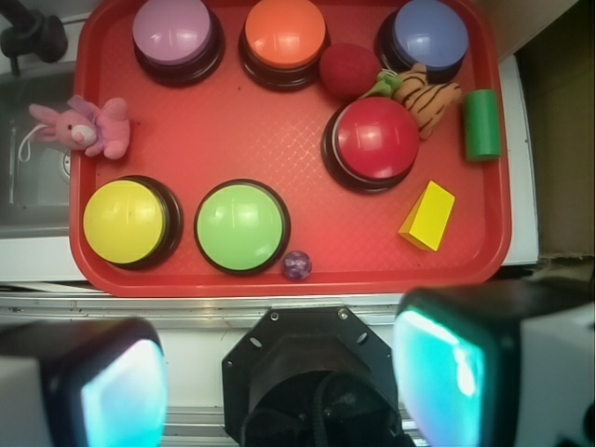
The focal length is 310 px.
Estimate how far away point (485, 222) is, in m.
0.29
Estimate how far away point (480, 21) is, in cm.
28.2
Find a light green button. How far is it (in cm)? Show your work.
Location: (242, 225)
Endpoints: (195, 227), (290, 227)
Size in pixels = 290 − 195 = 95 px
Physical size ≈ 8.2 cm
Distance = focal length × physical size / size in pixels = 310 × 8.2 / 95 = 26.8 cm
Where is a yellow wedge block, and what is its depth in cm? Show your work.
Location: (428, 217)
Endpoints: (413, 207), (446, 226)
Size in pixels = √((446 − 413)² + (226 − 207)²) = 38 px
Physical size ≈ 3.4 cm
Distance = focal length × physical size / size in pixels = 310 × 3.4 / 38 = 27.7 cm
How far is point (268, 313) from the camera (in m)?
0.27
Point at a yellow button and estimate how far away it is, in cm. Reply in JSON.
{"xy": [127, 222], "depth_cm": 25.8}
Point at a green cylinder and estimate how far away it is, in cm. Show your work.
Location: (481, 125)
Endpoints: (479, 89), (483, 160)
Size in pixels = √((483 − 479)² + (160 − 89)²) = 71 px
Physical size ≈ 6.6 cm
Distance = focal length × physical size / size in pixels = 310 × 6.6 / 71 = 28.8 cm
